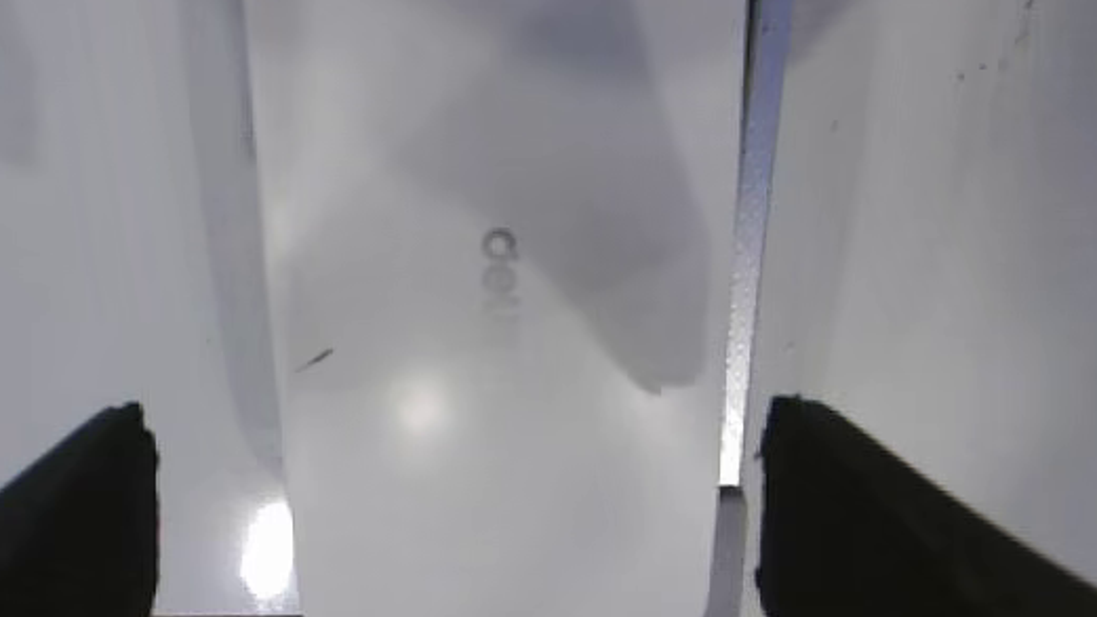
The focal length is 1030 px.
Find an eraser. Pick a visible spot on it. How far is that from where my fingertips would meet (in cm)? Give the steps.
Where the fingertips would meet: at (453, 466), depth: about 12.1 cm
Eraser: at (491, 226), depth: about 14.0 cm
Forward = object depth - fingertip depth = 14.0 - 12.1 = 1.9 cm
Right of the fingertips: about 0.5 cm
Down from the fingertips: about -2.9 cm
Total distance = sqrt(forward^2 + right^2 + down^2) = sqrt(1.9^2 + 0.5^2 + (-2.9)^2) = 3.5 cm
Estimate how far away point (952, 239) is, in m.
0.18
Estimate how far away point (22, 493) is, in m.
0.10
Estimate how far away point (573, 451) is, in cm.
15.2
